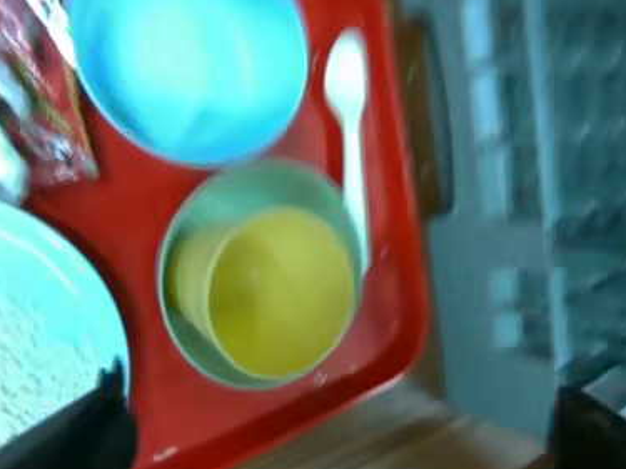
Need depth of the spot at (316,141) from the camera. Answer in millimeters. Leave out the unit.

353

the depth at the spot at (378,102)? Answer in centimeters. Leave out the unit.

37.3

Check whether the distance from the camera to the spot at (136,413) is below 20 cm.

no

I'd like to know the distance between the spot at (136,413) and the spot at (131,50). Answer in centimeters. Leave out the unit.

19.2

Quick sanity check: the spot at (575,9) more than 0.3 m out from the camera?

yes

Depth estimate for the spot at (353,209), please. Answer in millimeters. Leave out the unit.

357

